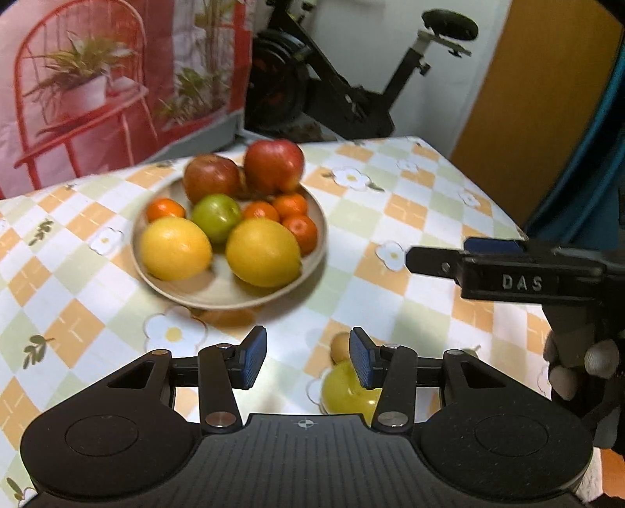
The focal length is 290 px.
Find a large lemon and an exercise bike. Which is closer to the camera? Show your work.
Large lemon: pixel (263, 256), depth ≈ 22.5 cm
Exercise bike: pixel (283, 90), depth ≈ 110.9 cm
Depths: 22.5 < 110.9
Closer: large lemon
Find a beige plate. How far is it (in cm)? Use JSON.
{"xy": [213, 290], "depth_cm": 24.8}
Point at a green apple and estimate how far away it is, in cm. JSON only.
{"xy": [215, 214], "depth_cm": 25.0}
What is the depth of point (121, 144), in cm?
69.9
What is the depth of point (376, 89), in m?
1.172
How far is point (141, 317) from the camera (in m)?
0.223
